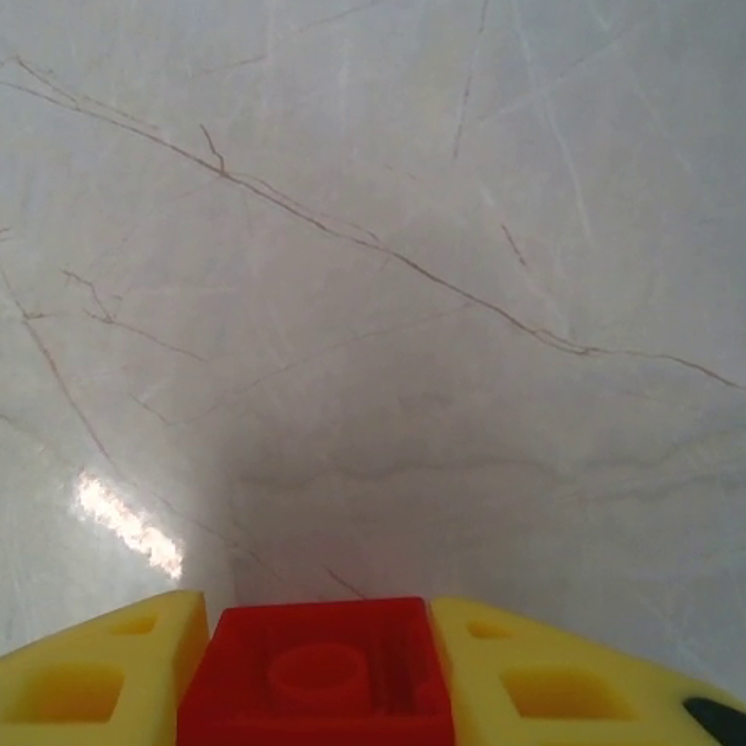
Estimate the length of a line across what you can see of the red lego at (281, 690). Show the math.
Real size ≈ 2.6 cm
Endpoints: (189, 690), (447, 690)
Apparent size = 447 - 189 = 258 px
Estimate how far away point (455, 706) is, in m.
0.065
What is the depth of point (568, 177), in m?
0.094
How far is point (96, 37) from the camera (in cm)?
10.0
